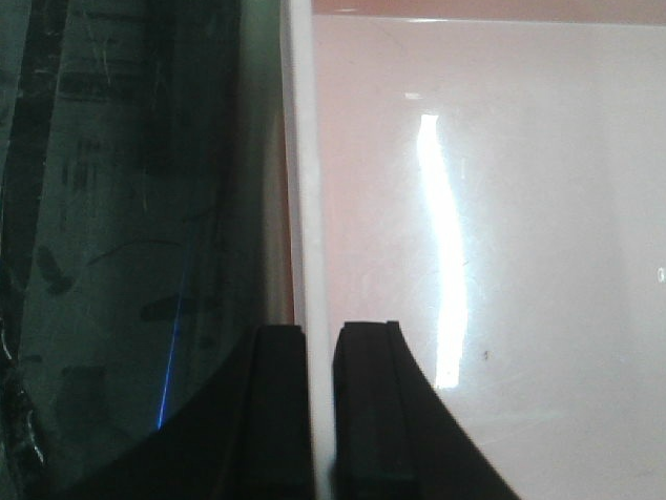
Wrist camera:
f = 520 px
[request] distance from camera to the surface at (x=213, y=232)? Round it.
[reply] 23 cm
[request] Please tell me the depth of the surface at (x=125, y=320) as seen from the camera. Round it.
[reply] 21 cm
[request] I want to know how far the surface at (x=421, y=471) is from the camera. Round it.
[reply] 7 cm
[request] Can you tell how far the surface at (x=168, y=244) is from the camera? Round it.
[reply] 22 cm
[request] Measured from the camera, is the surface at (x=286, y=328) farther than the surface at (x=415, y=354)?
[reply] Nope
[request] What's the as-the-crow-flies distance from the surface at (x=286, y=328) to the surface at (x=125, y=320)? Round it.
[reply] 13 cm
